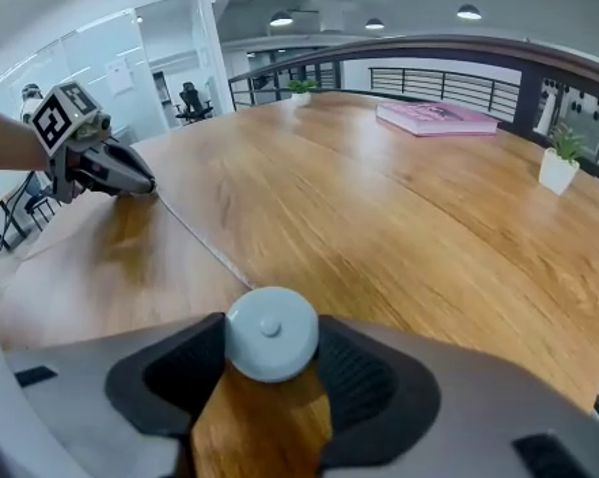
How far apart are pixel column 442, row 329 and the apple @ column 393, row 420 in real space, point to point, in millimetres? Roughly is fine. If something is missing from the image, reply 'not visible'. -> not visible
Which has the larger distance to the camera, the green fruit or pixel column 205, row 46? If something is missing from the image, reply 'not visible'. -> not visible
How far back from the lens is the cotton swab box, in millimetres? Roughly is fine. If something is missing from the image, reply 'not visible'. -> not visible
Find a small round white tape measure and give the pixel. If something is missing from the image, reply 'not visible'. -> column 270, row 332
